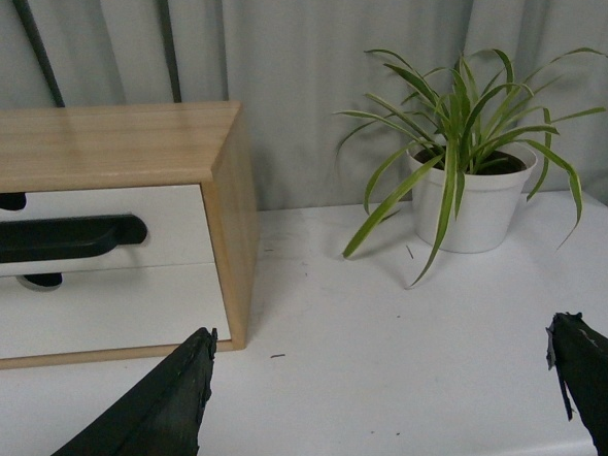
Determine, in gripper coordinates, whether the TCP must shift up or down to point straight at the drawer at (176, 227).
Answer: down
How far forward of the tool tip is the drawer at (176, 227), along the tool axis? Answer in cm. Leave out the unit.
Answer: 24.2
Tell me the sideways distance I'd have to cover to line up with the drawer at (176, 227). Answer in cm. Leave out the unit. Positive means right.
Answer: -14.5
